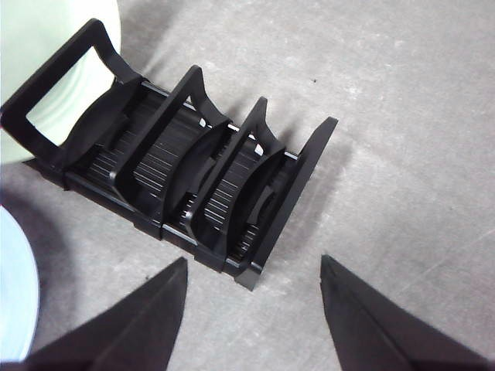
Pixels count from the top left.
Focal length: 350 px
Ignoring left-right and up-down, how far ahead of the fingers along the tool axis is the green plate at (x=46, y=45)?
About 0.239 meters.
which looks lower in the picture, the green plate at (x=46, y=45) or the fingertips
The fingertips.
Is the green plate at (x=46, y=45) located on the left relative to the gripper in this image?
Yes.
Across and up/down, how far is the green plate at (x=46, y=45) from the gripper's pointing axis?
0.190 meters to the left, 0.075 meters up.
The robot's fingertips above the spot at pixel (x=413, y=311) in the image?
Yes.
